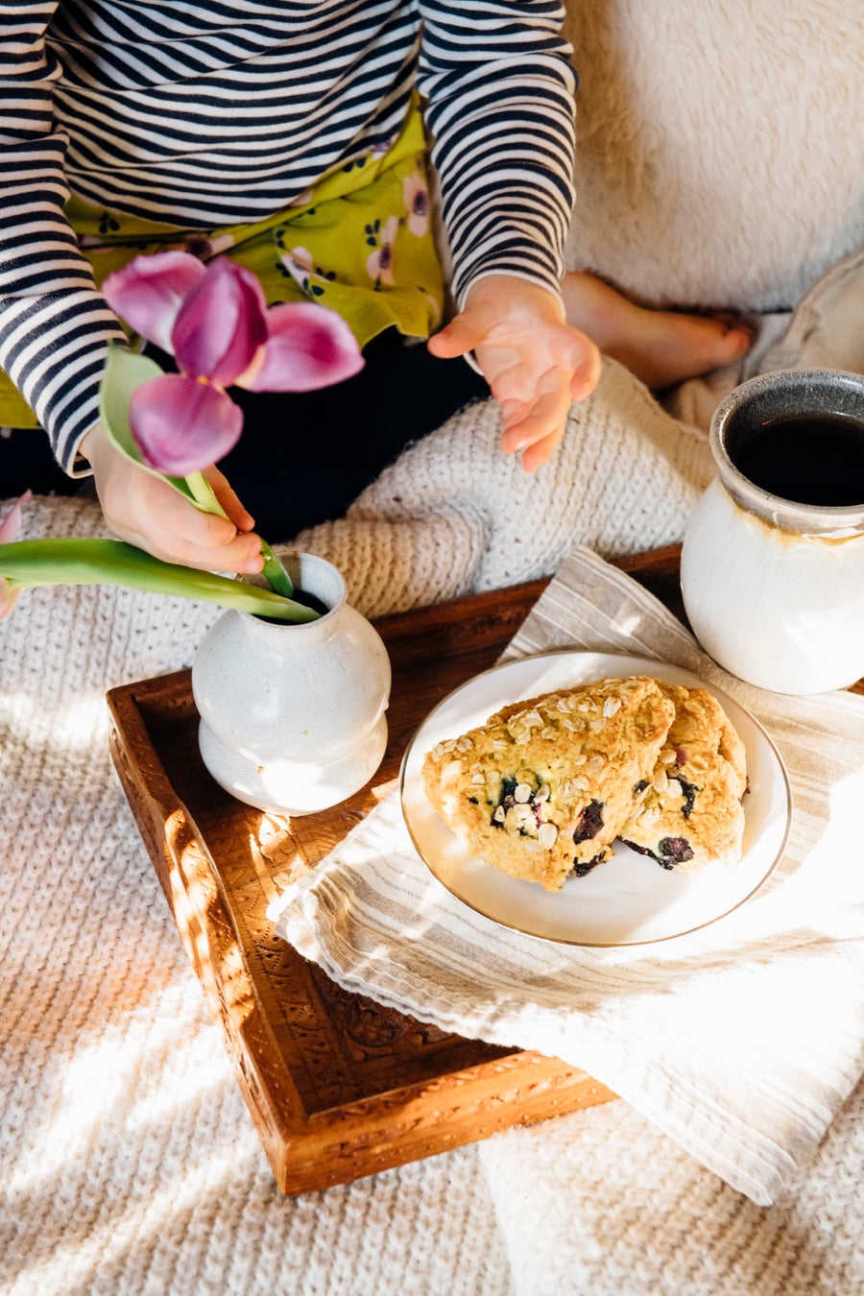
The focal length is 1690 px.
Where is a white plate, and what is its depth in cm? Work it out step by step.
Location: (622, 877)
Endpoints: (404, 773), (770, 870)
Size in pixels = √((770 − 404)² + (870 − 773)²) = 379 px
Physical size ≈ 16.2 cm
Depth = focal length × physical size ÷ size in pixels = 1690 × 16.2 ÷ 379 = 72.2 cm
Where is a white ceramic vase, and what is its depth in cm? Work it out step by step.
Location: (293, 702)
Endpoints: (275, 813), (322, 559)
Size in pixels = √((322 − 275)² + (813 − 559)²) = 258 px
Physical size ≈ 11.0 cm
Depth = focal length × physical size ÷ size in pixels = 1690 × 11.0 ÷ 258 = 72.1 cm
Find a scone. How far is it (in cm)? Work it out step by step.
Location: (552, 777)
Endpoints: (453, 828), (674, 709)
Size in pixels = √((674 − 453)² + (828 − 709)²) = 251 px
Physical size ≈ 10.5 cm
Depth = focal length × physical size ÷ size in pixels = 1690 × 10.5 ÷ 251 = 70.7 cm
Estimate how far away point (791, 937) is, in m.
0.732
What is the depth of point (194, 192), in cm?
85.5
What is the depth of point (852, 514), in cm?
69.4
